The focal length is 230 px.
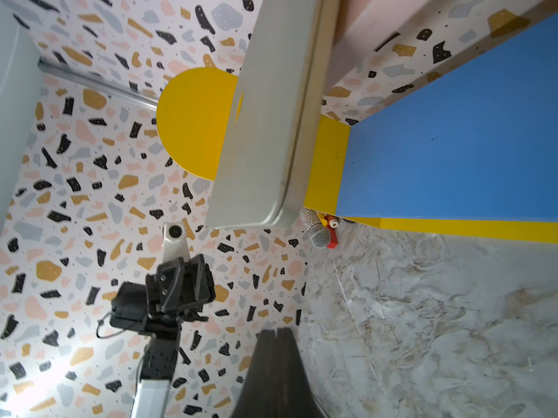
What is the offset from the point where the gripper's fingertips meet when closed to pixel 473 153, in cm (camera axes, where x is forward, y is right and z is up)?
(18.8, 23.4, 11.2)

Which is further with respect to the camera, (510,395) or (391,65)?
(391,65)

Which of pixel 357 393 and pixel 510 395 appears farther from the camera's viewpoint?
pixel 357 393

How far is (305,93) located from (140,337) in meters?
0.91

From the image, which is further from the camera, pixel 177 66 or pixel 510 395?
pixel 177 66

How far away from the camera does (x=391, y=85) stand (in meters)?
0.51

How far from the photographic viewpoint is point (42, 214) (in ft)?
2.23

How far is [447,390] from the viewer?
14.99 inches

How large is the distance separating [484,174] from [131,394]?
1.01 m

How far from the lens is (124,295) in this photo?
39.0cm

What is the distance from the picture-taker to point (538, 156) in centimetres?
22.8

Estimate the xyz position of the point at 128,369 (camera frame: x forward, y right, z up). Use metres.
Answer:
(0.726, -0.468, -0.466)

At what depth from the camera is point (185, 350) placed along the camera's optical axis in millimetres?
785

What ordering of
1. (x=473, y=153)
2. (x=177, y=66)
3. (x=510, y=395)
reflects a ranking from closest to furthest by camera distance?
(x=473, y=153) < (x=510, y=395) < (x=177, y=66)

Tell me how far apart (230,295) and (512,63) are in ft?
2.78

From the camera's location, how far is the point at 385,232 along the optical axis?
571 mm

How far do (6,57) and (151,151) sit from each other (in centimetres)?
35.6

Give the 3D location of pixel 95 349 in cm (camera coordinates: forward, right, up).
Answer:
(70.1, -55.4, -39.3)

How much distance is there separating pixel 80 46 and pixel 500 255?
3.208 feet

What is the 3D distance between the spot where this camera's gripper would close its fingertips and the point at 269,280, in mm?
820

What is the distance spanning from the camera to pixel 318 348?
2.371ft

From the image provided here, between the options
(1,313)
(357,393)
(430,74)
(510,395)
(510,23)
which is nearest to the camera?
(510,395)

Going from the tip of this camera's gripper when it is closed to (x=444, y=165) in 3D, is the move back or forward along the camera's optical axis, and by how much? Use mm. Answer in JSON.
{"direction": "forward", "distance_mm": 219}

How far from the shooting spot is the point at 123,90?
0.72 metres

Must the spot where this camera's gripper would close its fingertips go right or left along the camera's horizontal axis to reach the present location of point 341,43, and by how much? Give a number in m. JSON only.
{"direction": "right", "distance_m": 0.022}

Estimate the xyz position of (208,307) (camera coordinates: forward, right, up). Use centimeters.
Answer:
(81.6, -24.6, -31.8)

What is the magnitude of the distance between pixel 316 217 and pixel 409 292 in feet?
0.79
